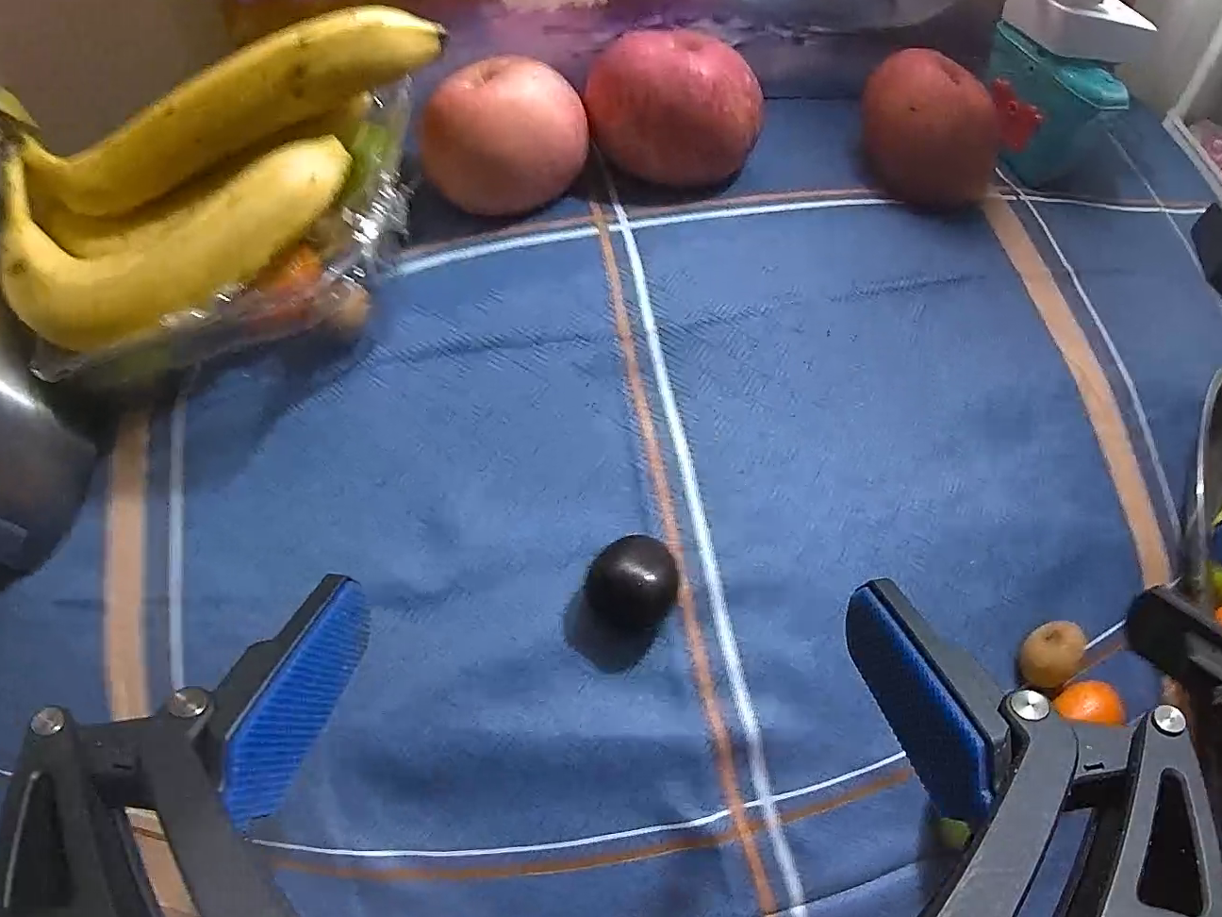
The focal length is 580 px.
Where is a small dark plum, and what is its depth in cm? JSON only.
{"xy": [632, 577], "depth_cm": 15.9}
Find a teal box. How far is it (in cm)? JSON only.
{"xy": [1056, 105], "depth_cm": 21.1}
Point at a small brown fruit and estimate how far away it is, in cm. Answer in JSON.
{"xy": [1051, 654], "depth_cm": 14.3}
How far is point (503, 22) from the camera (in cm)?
22.5
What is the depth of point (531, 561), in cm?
18.0
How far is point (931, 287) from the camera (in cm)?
22.4
